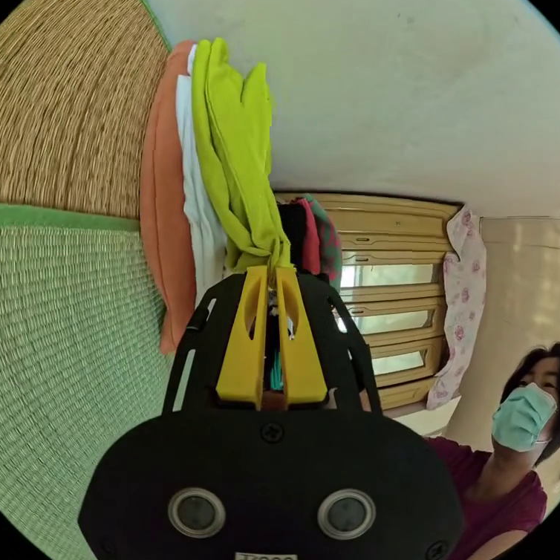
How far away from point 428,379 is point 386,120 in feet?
6.897

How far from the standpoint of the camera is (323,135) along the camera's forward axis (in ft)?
1.931

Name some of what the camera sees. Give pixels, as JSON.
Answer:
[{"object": "woven mat", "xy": [46, 128]}, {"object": "masked person", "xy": [515, 447]}, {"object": "neon green short sleeve", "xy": [235, 157]}, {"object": "white wall", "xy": [396, 62]}]

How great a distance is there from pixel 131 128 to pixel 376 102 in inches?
22.06

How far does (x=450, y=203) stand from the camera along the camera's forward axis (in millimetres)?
1387

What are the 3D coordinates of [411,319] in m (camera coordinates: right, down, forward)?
(1.124, 0.341, 1.563)

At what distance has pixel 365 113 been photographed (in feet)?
1.451

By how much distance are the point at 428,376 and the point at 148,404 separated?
7.346 feet

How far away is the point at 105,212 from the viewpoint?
0.469 ft

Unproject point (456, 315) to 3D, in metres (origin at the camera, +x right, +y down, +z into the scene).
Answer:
(1.564, 0.318, 1.437)

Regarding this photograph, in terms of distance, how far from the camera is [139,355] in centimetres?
18.4

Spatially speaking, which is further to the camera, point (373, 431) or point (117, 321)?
point (117, 321)

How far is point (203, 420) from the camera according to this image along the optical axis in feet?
0.161

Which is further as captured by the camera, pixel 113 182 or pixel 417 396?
pixel 417 396

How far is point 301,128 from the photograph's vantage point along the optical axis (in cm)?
54.8

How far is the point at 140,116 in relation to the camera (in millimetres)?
164

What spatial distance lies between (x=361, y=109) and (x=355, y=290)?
1.247 metres
